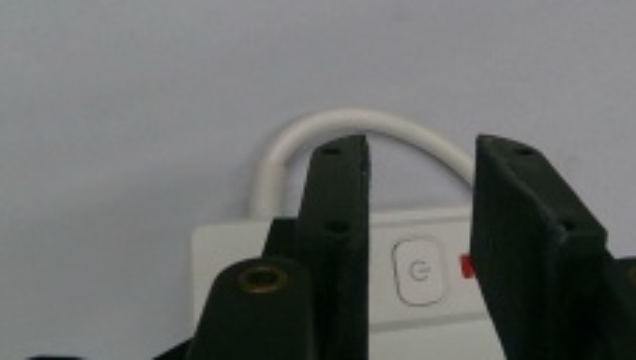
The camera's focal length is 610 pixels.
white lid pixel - not found
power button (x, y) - (x=420, y=271)
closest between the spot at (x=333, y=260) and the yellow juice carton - no yellow juice carton visible
